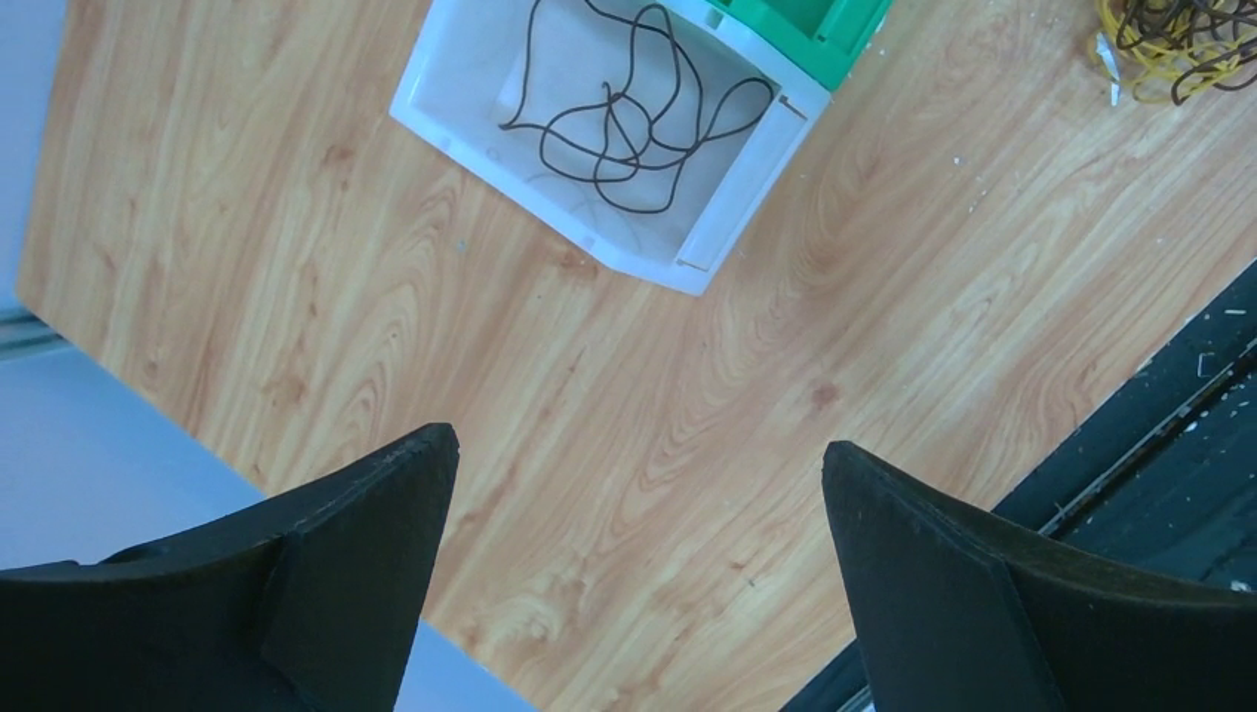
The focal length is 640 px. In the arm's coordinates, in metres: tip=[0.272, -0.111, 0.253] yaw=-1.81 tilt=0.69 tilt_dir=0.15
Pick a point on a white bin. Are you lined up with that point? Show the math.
White bin: at (455, 103)
Spot straight below the gripper: (766, 301)
Error right in the picture ≈ -0.167 m
Error up in the picture ≈ 0.105 m
Picture right, in the arm's axes = (cos(yaw), sin(yaw)) = (cos(-1.81), sin(-1.81)) = (-0.237, -0.972)
Picture up, in the arm's axes = (-sin(yaw), cos(yaw)) = (0.972, -0.237)
Move = error right × picture right + error up × picture up = -0.167 × (-0.237, -0.972) + 0.105 × (0.972, -0.237) = (0.142, 0.137) m
New position = tip + move = (0.272, -0.111) + (0.142, 0.137) = (0.414, 0.026) m
Length of the move = √(0.142² + 0.137²) = 0.197 m
Lined up (within 0.02 m)? 0.197 ≥ 0.02, so no
